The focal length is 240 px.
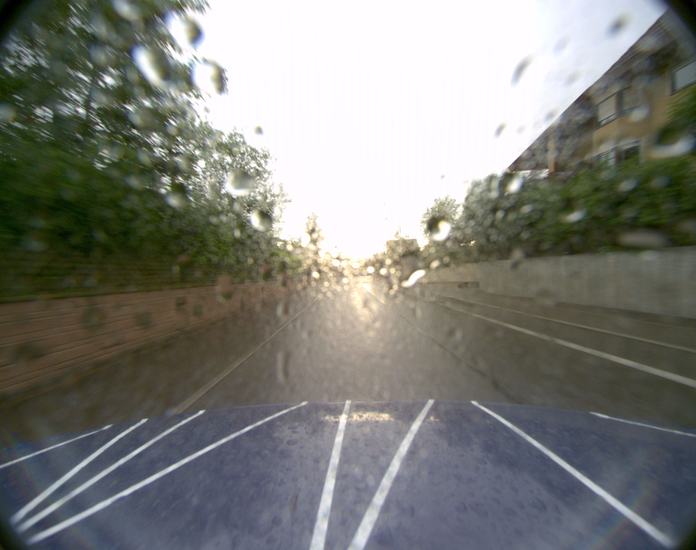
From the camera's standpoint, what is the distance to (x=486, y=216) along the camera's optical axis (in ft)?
41.6

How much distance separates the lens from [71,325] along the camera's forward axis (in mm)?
4020

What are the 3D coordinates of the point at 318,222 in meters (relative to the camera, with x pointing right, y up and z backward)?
(-7.67, 13.39, -59.68)

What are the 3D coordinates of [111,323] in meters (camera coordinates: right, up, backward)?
(-4.57, -0.87, -4.70)

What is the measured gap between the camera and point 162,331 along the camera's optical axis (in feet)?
19.5

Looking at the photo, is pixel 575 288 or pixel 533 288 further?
pixel 533 288

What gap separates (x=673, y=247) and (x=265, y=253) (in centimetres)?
1423

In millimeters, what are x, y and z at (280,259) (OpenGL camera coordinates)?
(-5040, 1302, -17933)

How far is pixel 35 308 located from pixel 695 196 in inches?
521

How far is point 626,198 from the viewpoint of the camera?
6.64m

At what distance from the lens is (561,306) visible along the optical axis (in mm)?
8820

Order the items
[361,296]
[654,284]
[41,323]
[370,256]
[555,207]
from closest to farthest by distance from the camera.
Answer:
[41,323], [654,284], [555,207], [361,296], [370,256]

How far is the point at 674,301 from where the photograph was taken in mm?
5743

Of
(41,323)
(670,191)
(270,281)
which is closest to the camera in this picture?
(41,323)

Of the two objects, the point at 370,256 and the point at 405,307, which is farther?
the point at 370,256

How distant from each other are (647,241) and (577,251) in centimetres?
261

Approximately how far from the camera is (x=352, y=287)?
1044 inches

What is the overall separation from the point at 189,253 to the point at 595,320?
12421mm

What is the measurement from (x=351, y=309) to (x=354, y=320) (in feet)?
8.66

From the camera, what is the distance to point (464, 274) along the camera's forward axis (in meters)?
25.6

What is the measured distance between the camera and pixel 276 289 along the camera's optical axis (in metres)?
15.7

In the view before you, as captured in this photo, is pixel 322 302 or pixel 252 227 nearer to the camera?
pixel 252 227

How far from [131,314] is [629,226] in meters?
13.0
